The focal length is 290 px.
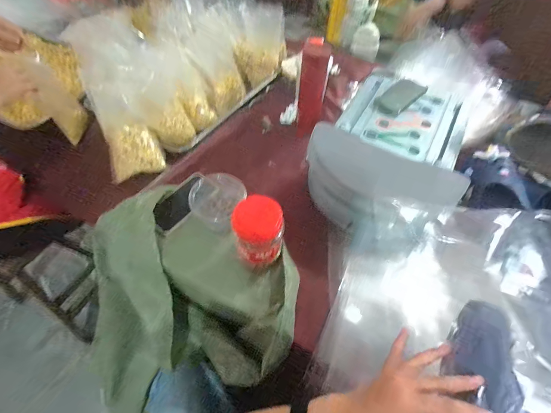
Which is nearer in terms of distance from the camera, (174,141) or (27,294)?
(174,141)

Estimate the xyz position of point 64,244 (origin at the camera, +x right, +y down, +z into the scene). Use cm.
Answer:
(-84.6, 15.2, 115.3)

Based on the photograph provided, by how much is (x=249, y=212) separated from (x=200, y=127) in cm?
35.3

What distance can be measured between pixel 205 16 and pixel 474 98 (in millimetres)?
794

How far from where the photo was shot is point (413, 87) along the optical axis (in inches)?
30.80

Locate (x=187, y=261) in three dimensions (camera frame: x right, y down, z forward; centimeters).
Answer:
(-17.6, 11.1, 58.0)

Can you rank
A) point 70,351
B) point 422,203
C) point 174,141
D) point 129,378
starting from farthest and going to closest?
point 70,351 → point 129,378 → point 174,141 → point 422,203

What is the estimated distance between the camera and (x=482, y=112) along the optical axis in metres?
0.764

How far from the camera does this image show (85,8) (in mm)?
1071

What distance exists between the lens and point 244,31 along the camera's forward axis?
32.59 inches

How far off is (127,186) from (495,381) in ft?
2.374

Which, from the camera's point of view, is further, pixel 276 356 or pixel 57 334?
pixel 57 334

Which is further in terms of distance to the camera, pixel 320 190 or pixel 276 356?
pixel 320 190

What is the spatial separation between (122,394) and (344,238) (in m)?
0.756

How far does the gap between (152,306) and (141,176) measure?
295 mm

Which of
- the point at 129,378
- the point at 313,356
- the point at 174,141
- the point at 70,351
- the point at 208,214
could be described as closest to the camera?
the point at 313,356

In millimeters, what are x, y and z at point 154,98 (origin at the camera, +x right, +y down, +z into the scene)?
(-270, -241, 642)

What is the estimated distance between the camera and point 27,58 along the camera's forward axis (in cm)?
61.9

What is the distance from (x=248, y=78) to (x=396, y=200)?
0.621 m

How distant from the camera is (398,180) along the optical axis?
0.553 meters

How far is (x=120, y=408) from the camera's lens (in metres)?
0.821

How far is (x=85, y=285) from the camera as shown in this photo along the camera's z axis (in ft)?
3.189

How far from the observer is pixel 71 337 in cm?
100.2
